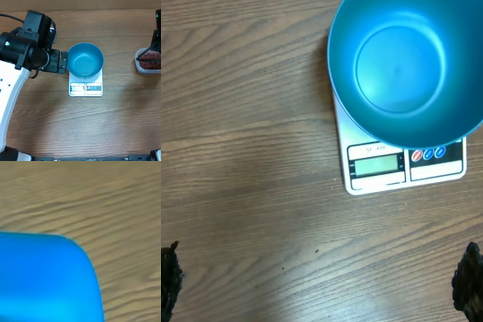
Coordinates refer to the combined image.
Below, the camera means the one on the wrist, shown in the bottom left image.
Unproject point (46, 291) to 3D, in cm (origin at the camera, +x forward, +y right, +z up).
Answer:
(10.3, -1.0, -1.5)

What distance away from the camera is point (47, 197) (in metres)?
0.427

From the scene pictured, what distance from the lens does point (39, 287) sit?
103 millimetres

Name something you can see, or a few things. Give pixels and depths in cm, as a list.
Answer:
- scoop (45, 313): 10.0 cm

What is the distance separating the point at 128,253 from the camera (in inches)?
17.99

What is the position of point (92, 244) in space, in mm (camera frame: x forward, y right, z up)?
(437, 12, -4)

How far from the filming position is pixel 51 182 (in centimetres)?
43.6

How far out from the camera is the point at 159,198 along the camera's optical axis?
0.502 meters

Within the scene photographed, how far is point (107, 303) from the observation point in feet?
1.395

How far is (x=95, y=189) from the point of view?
462 mm

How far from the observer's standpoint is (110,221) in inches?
18.03
